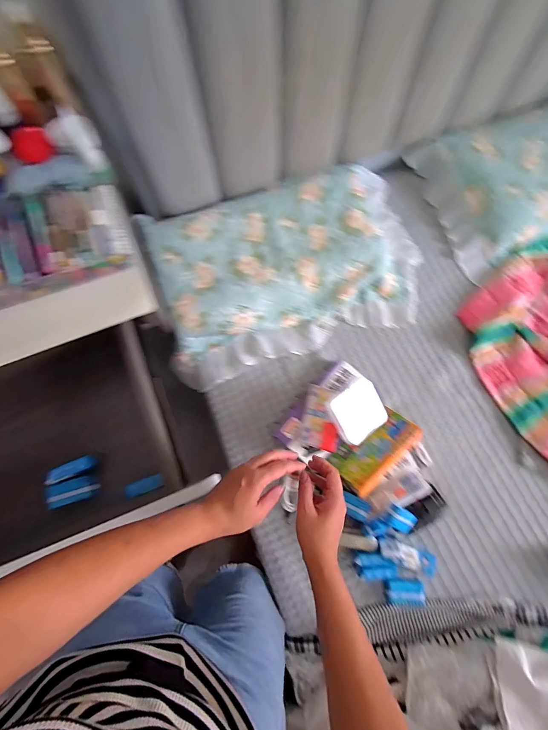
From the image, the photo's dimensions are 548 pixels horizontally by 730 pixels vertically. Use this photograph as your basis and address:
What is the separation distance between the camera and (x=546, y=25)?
28.72 inches

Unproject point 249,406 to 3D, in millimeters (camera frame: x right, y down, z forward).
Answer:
(-62, 104, 787)

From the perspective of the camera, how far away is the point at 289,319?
0.798 metres

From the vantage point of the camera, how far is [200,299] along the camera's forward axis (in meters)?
0.739

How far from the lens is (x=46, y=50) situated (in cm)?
49.2

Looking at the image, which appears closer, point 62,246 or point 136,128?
point 62,246

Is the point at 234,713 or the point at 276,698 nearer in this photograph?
the point at 234,713

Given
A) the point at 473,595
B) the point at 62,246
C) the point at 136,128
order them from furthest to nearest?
the point at 473,595
the point at 136,128
the point at 62,246

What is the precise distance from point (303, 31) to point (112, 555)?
840 mm

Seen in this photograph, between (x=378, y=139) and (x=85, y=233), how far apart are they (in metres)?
0.760

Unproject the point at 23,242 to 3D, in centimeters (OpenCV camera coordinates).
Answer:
(-39.6, -19.4, 50.3)

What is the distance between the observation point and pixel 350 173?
836mm

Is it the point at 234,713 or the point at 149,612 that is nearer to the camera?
the point at 234,713

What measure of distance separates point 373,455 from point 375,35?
33.33 inches

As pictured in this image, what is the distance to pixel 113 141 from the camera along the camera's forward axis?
63.7 centimetres

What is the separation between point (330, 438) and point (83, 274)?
566 millimetres

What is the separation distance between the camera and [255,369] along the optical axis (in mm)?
802

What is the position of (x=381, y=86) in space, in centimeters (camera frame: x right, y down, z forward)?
(24.3, -63.2, 72.1)

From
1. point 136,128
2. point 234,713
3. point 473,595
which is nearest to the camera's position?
point 234,713

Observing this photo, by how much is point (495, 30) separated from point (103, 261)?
969 millimetres

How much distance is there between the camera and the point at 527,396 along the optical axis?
77.4 cm

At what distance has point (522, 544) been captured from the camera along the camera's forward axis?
70.5 centimetres

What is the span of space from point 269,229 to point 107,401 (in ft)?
1.875
